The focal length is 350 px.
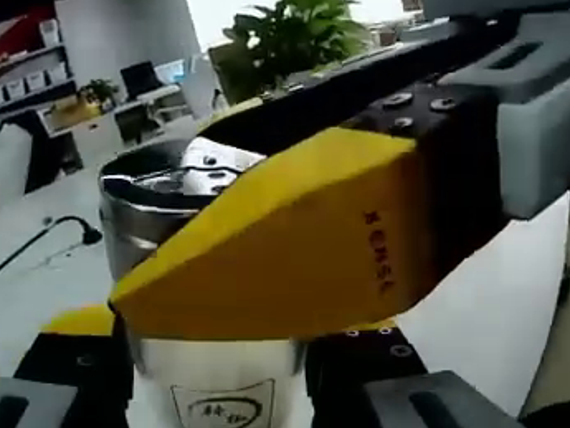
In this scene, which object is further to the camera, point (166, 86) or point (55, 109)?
point (166, 86)

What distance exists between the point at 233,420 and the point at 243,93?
1005 millimetres

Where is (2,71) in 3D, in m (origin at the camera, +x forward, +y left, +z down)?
(3.292, 3.845, -1.816)

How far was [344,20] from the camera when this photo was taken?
78.0 cm

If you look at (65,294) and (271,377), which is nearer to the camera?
(271,377)

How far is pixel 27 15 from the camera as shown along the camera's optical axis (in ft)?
11.045

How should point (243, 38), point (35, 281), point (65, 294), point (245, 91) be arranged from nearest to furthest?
1. point (65, 294)
2. point (35, 281)
3. point (243, 38)
4. point (245, 91)

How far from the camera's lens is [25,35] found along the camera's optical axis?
3438 mm

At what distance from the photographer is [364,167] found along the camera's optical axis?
0.042m

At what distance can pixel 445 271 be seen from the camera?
5.1 cm

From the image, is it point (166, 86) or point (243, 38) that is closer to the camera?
point (243, 38)

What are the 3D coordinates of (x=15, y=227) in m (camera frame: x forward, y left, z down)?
(0.642, 0.623, 0.061)

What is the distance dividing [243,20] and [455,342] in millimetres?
873

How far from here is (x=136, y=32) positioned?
444.9 cm

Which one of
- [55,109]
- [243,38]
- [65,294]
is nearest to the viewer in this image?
[65,294]

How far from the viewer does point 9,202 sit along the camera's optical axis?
2.805 feet

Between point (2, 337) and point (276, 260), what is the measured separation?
46.4cm

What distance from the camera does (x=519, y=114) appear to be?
4.5 centimetres

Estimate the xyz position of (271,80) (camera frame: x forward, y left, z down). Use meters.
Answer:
(0.867, 0.029, -0.350)

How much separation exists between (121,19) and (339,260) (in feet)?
18.616

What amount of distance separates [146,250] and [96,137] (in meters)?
2.878

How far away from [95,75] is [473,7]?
527.8 cm

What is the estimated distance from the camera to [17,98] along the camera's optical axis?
136.14 inches
